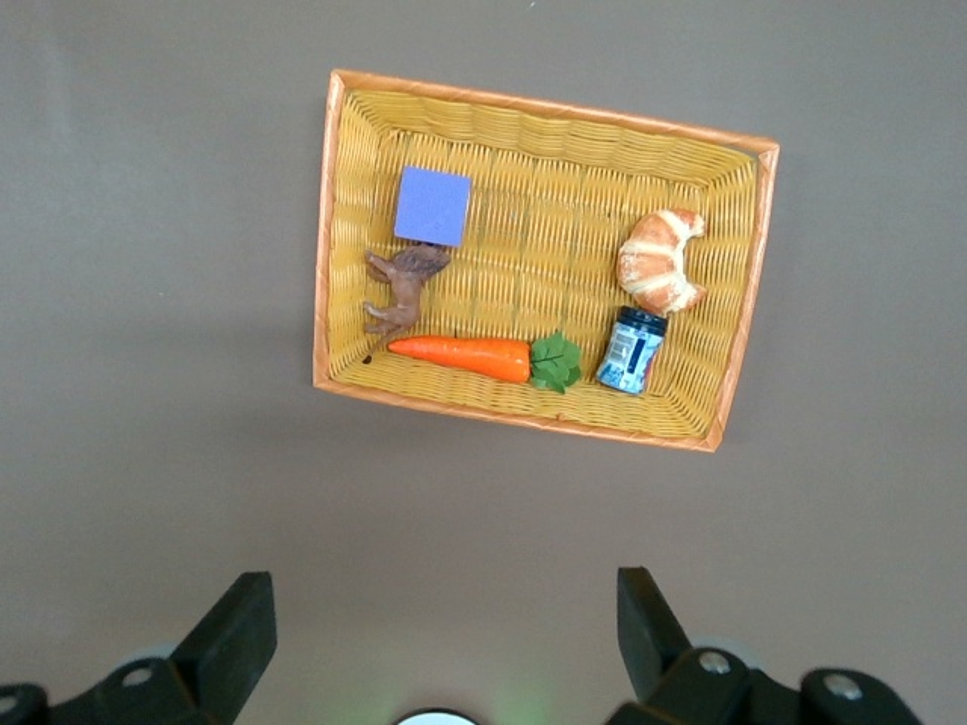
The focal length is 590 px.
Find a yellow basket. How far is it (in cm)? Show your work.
Pixel: (346, 227)
Opposite edges: (320, 230), (754, 299)
Apparent size = √((754 - 320)² + (299 - 230)²) = 439 px
Real size ≈ 39.8 cm
Distance = focal length · real size / apparent size = 590 · 39.8 / 439 = 53.5 cm
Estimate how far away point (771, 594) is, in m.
0.652
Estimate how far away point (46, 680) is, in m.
0.687
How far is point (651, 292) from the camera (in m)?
0.554
